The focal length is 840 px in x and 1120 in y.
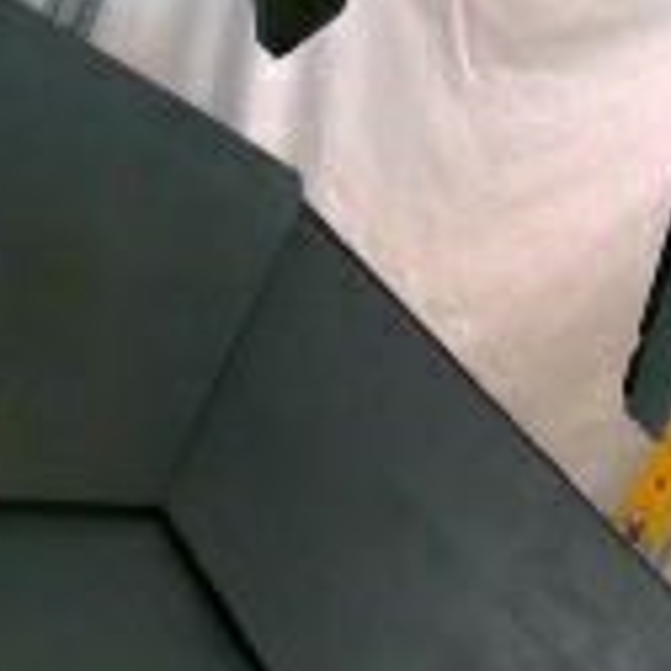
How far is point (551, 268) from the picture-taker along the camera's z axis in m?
0.639

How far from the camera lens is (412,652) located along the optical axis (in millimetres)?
458

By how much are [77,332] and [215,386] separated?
0.364ft

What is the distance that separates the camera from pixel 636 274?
0.593 m

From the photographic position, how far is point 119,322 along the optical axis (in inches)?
19.90

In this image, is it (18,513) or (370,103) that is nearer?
(18,513)

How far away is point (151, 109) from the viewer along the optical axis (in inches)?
21.32

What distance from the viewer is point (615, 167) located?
0.632 m

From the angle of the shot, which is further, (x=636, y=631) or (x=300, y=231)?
(x=300, y=231)

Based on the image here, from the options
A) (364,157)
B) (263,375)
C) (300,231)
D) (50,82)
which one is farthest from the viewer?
(364,157)

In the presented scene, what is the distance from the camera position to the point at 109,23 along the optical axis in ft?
3.176

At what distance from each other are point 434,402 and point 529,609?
0.414ft

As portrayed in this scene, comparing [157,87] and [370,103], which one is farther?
[370,103]

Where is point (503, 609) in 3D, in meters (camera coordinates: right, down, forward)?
(0.096, 0.118, 0.470)

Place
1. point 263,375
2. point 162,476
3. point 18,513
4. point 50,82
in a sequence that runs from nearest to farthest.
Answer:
point 18,513, point 50,82, point 162,476, point 263,375

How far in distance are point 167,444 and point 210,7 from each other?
1.583 feet

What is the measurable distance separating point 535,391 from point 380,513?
177mm

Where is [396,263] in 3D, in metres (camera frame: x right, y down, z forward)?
(0.056, -0.048, 0.744)

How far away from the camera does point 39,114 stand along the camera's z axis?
1.555ft

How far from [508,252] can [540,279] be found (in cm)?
3.7

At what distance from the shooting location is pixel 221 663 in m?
0.458

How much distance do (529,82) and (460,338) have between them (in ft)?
0.594

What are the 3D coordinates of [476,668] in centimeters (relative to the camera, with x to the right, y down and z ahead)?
(7.8, 13.7, 45.1)
